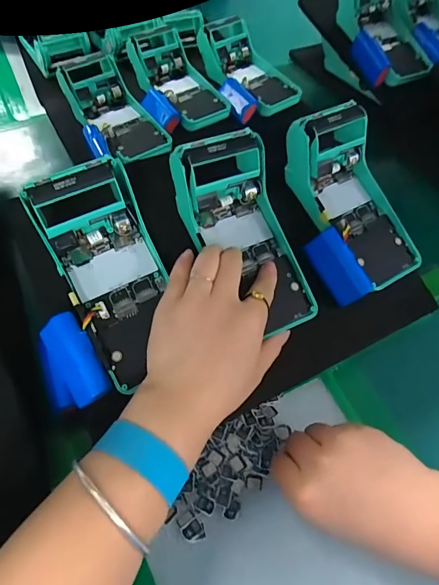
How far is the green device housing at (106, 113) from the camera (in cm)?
50.2
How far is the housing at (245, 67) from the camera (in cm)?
56.5
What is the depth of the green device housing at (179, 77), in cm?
54.9
